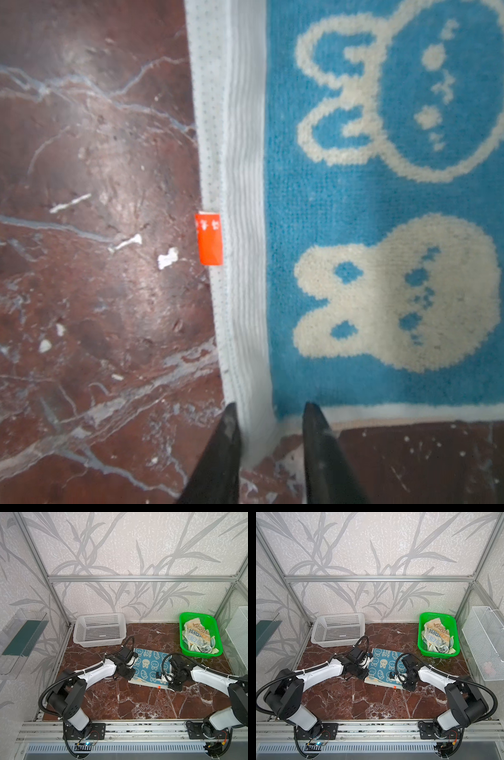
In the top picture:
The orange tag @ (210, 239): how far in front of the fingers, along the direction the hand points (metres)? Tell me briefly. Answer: 0.021 meters forward.
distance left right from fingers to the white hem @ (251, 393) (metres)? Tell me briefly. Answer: Should be 0.005 meters left.
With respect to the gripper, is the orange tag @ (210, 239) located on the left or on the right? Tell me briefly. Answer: Left, I think.
